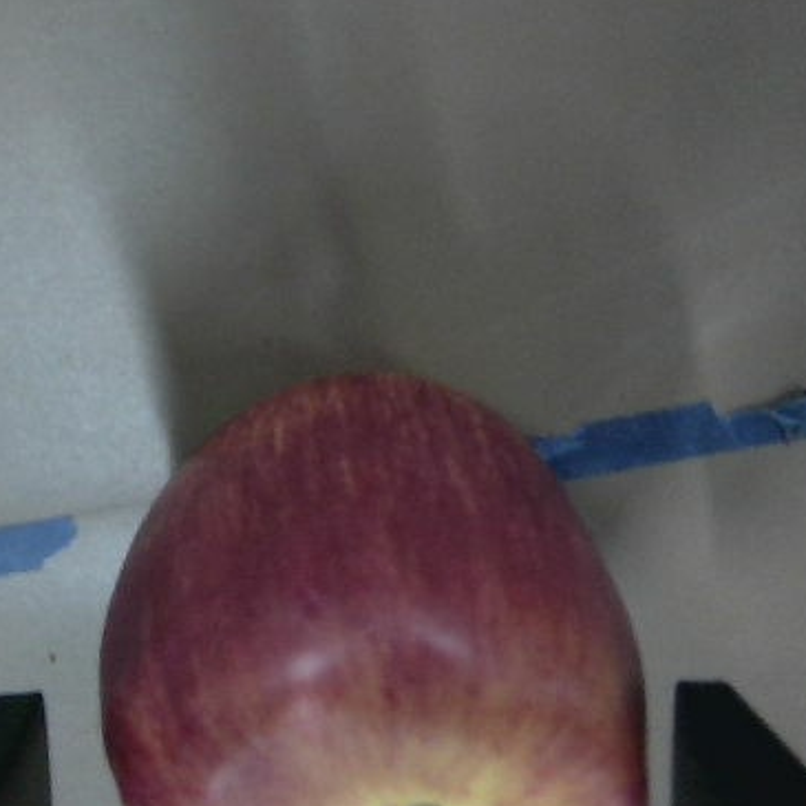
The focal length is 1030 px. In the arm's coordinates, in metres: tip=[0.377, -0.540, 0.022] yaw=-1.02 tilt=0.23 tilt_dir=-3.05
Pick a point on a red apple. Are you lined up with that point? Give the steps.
Red apple: pixel (369, 650)
Spot straight below the gripper: (358, 614)
Gap right in the image ≈ 0.003 m
Gap up in the image ≈ 0.036 m (measured in the arm's xy plane; from this camera angle, the point appears below the landing spot)
Image right, in the arm's axes = (cos(yaw), sin(yaw)) = (cos(-1.02), sin(-1.02)) = (0.523, -0.852)
Image up, in the arm's axes = (-sin(yaw), cos(yaw)) = (0.852, 0.523)
Move = gap right × image right + gap up × image up = 0.003 × (0.523, -0.852) + 0.036 × (0.852, 0.523) = (0.032, 0.016) m
Target = tip + move = (0.377, -0.540) + (0.032, 0.016) = (0.409, -0.524) m
Length of the move = √(0.032² + 0.016²) = 0.036 m
Lined up (within 0.02 m)? 0.036 ≥ 0.02, so no
